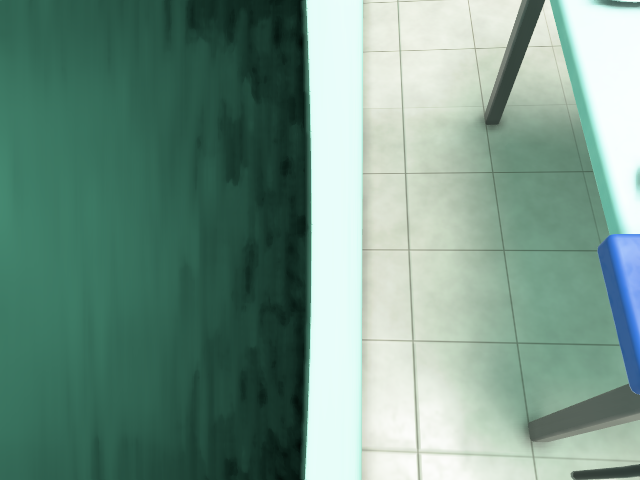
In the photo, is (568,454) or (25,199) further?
(568,454)

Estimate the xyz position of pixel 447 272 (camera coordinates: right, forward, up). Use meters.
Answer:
(0.401, 1.524, -0.102)

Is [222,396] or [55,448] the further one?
[222,396]

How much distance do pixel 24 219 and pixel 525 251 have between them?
1619 millimetres

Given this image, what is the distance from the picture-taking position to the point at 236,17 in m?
0.199

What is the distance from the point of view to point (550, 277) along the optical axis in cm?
149.0

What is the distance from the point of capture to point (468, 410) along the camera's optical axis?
4.381 feet

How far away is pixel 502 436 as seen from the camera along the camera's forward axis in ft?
4.262

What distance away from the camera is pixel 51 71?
81 mm

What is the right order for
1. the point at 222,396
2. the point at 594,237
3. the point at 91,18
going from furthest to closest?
1. the point at 594,237
2. the point at 222,396
3. the point at 91,18

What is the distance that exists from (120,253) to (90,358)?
0.075 feet

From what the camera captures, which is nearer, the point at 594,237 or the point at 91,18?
the point at 91,18

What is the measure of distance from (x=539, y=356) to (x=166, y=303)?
1458 mm

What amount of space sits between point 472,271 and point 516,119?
0.643m

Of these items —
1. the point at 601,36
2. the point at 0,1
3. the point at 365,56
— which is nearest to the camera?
the point at 0,1

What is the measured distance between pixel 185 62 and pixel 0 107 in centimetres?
8.0

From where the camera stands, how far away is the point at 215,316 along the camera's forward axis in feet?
0.565

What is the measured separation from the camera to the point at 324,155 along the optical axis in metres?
0.027

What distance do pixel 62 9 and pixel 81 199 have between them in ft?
0.108

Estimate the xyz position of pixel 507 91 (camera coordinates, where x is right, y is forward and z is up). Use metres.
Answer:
(0.625, 1.615, 0.495)

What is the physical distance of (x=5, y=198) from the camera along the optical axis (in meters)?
0.071

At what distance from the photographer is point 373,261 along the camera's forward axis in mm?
1560

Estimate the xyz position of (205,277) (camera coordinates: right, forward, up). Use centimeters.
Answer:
(-3.8, 16.1, -1.2)
